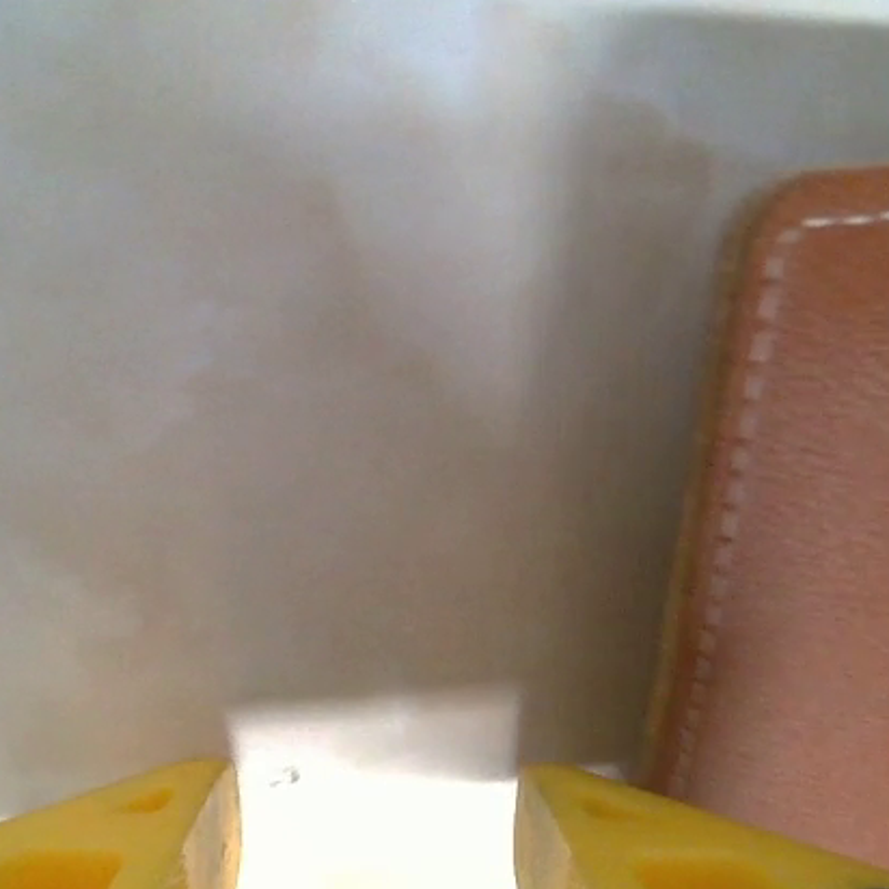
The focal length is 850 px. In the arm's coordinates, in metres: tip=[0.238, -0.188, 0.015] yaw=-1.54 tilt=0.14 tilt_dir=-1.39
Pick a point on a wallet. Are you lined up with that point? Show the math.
Wallet: at (868, 689)
Spot straight below the gripper: (374, 773)
Error right in the picture: about 0.054 m
Error up in the picture: about 0.011 m
Picture right, in the arm's axes = (cos(yaw), sin(yaw)) = (cos(-1.54), sin(-1.54)) = (0.031, -1.000)
Picture up, in the arm's axes = (-sin(yaw), cos(yaw)) = (1.000, 0.031)
Move = error right * picture right + error up * picture up = 0.054 * (0.031, -1.000) + 0.011 * (1.000, 0.031) = (0.013, -0.054) m
Target = tip + move = (0.238, -0.188) + (0.013, -0.054) = (0.251, -0.242) m
Distance to move = sqrt(0.013^2 + (-0.054)^2) = 0.056 m
Lined up (within 0.02 m)? 0.056 >= 0.02, so no
